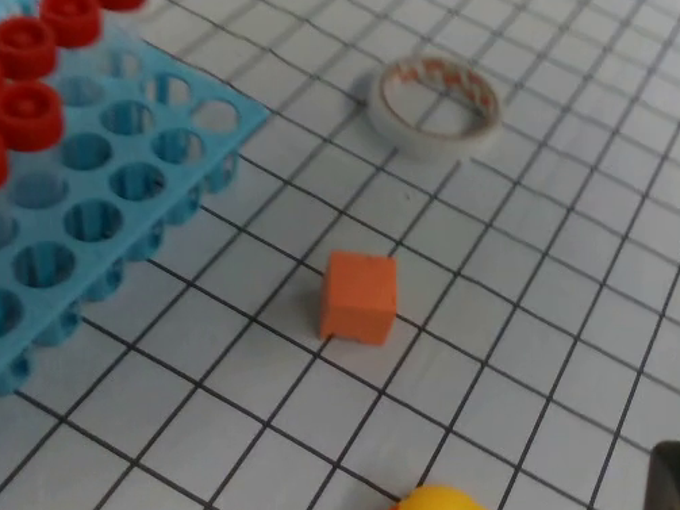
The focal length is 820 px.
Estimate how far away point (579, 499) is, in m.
0.41
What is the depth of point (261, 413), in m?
0.41
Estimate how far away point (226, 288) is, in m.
0.45
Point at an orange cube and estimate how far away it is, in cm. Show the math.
Location: (358, 299)
Edge pixels: (353, 340), (366, 254)
Size in pixels = √((366 − 353)² + (340 − 254)²) = 87 px
True size ≈ 4.6 cm
Depth = focal length × true size / size in pixels = 820 × 4.6 / 87 = 43.4 cm
